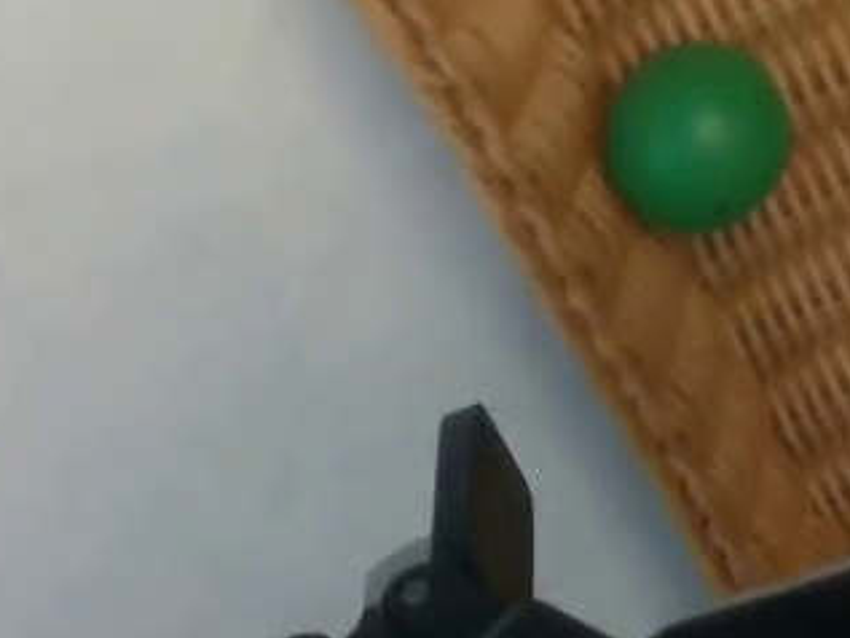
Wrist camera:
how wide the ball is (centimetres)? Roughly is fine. ~4 cm.
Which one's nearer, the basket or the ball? The ball.
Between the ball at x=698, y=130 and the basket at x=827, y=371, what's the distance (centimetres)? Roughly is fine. ~9 cm.
